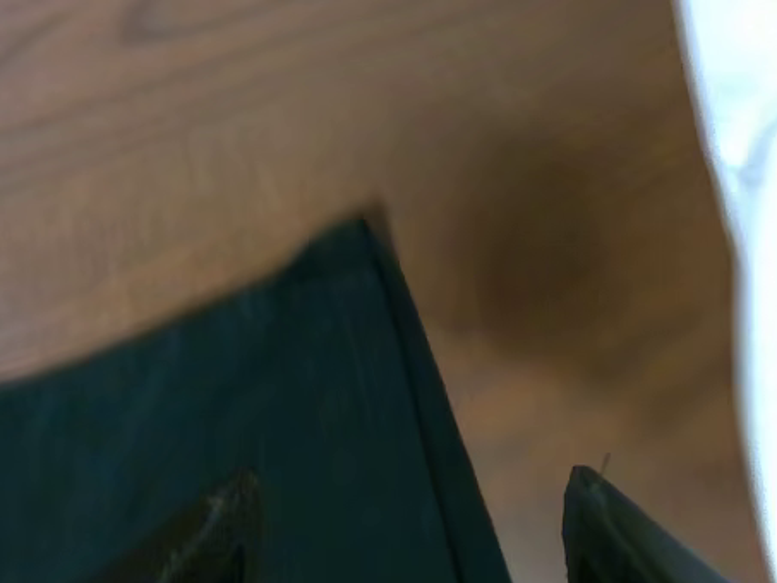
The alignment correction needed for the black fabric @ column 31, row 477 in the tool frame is 6.3 inches to the left and 3.6 inches down.
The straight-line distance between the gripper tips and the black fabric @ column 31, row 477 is 8.4 inches.
